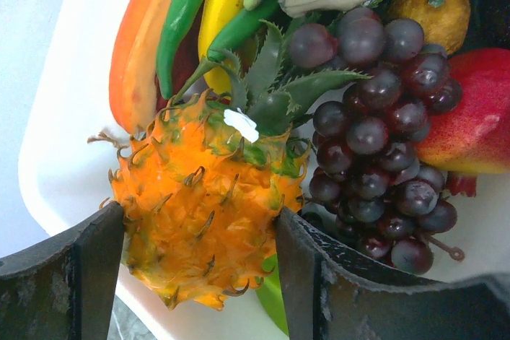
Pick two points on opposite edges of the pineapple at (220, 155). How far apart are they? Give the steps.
Real span ≈ 13.7 cm
Edges: (155, 291), (280, 32)
Apparent span = √((280 − 155)² + (291 − 32)²) = 288 px
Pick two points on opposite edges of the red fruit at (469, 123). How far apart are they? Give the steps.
Real span ≈ 8.2 cm
Edges: (469, 52), (469, 195)
Apparent span = 195 − 52 = 143 px
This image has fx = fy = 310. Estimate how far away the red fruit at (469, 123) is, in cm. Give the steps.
Depth = focal length × real span ÷ apparent span = 310 × 8.2 ÷ 143 = 17.8 cm
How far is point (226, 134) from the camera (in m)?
0.136
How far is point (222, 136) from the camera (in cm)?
13.6
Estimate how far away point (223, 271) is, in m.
0.138
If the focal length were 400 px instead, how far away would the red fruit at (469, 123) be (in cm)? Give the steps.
Depth = focal length × real span ÷ apparent span = 400 × 8.2 ÷ 143 = 22.9 cm
